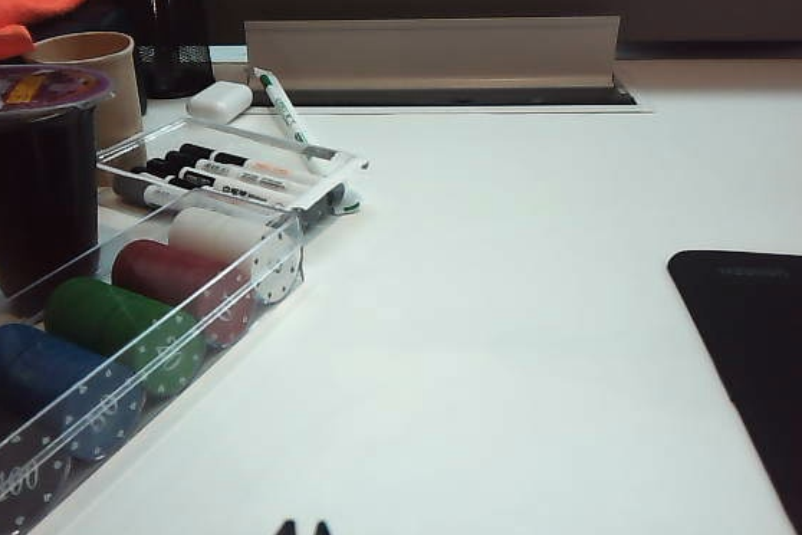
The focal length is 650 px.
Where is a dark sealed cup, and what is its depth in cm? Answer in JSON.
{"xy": [16, 171], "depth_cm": 29.7}
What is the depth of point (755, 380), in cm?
29.3
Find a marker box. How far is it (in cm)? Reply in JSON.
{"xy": [232, 177], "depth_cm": 44.2}
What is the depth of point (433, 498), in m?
0.250
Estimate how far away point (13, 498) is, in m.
0.229
